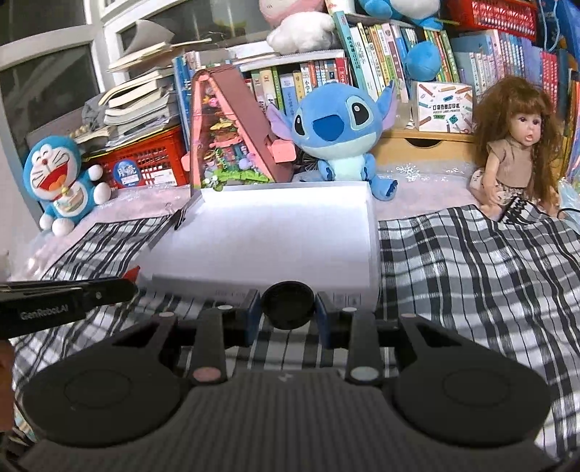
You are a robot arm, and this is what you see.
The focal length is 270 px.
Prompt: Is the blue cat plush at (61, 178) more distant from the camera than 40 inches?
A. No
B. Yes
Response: A.

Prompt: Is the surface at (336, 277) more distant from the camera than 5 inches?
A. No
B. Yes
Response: B.

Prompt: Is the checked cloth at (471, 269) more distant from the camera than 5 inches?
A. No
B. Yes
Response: B.

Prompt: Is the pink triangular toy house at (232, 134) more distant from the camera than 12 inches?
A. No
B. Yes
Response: B.

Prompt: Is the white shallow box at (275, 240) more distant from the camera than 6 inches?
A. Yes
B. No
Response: A.

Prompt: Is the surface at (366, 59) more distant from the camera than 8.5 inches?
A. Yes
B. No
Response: A.

